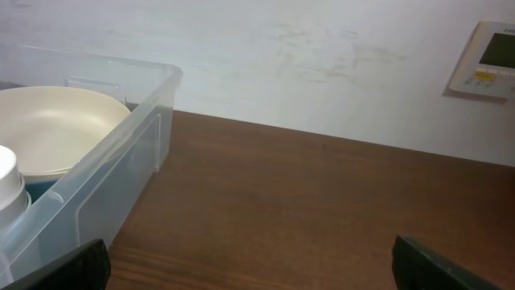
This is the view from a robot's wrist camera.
The container at (79, 212): left or right of the hand?

From what I can see, left.

In the approach direction, what's the distance between the fingertips and the container at (79, 212) (cm)?

Roughly 9.2 cm ahead of the tips.

